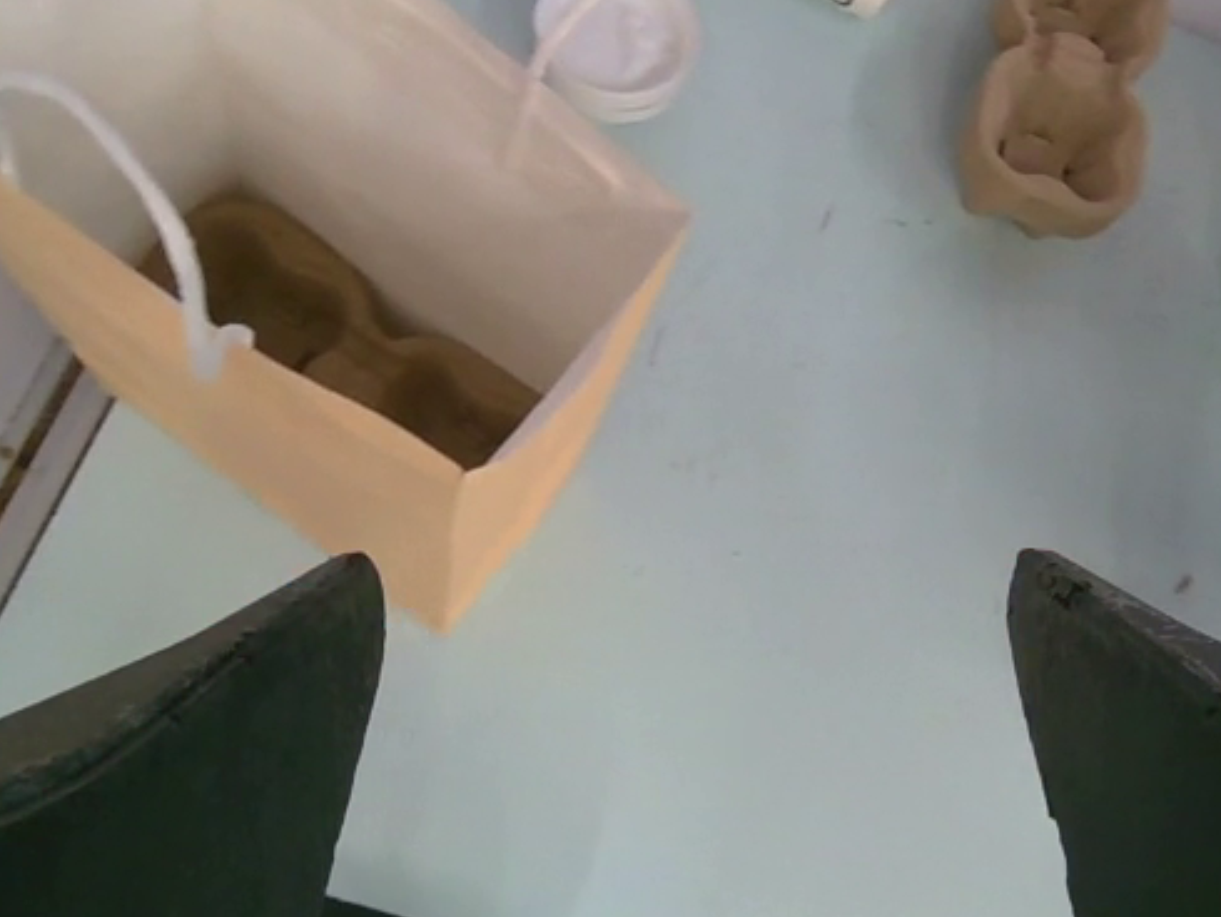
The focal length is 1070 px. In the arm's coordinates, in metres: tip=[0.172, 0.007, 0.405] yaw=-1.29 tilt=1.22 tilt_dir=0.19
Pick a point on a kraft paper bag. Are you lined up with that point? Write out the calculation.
Kraft paper bag: at (130, 43)
Where the gripper would land if it went straight down: (520, 752)
Error right in the picture: about -0.160 m
Error up in the picture: about 0.229 m
Picture right, in the arm's axes = (cos(yaw), sin(yaw)) = (cos(-1.29), sin(-1.29)) = (0.277, -0.961)
Picture up, in the arm's axes = (-sin(yaw), cos(yaw)) = (0.961, 0.277)
Move = error right * picture right + error up * picture up = -0.160 * (0.277, -0.961) + 0.229 * (0.961, 0.277) = (0.176, 0.217) m
Target = tip + move = (0.172, 0.007) + (0.176, 0.217) = (0.348, 0.224) m
Length of the move = sqrt(0.176^2 + 0.217^2) = 0.279 m
Lined up (within 0.02 m)? 0.279 >= 0.02, so no
